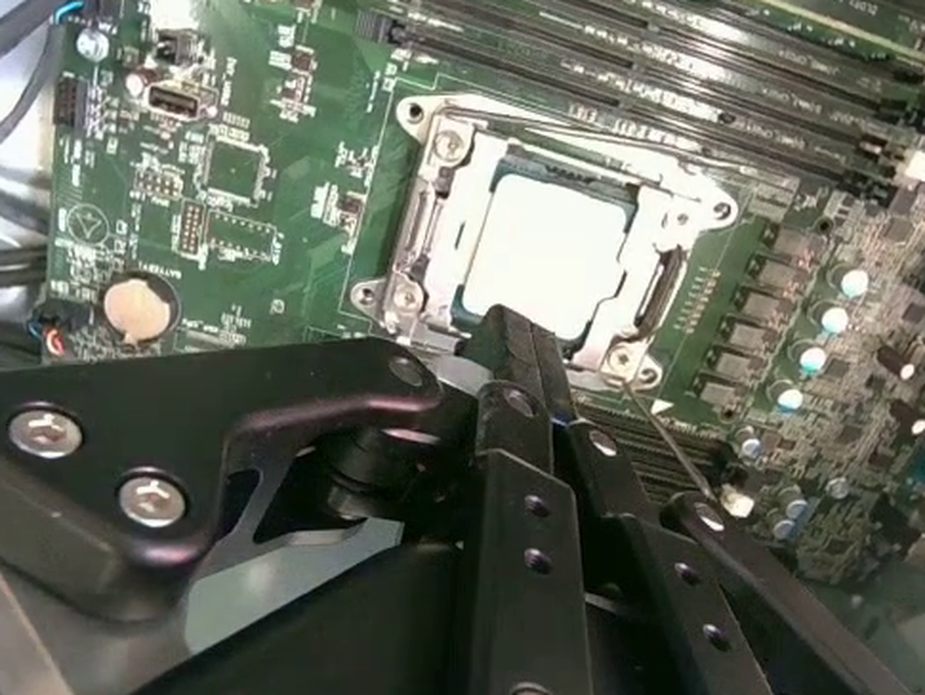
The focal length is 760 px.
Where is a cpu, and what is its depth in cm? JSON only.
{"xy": [550, 252], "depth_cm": 22.3}
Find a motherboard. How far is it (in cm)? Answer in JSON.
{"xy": [235, 167], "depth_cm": 22.0}
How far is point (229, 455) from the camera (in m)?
0.083
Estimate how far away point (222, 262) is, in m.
0.233
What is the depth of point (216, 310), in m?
0.240
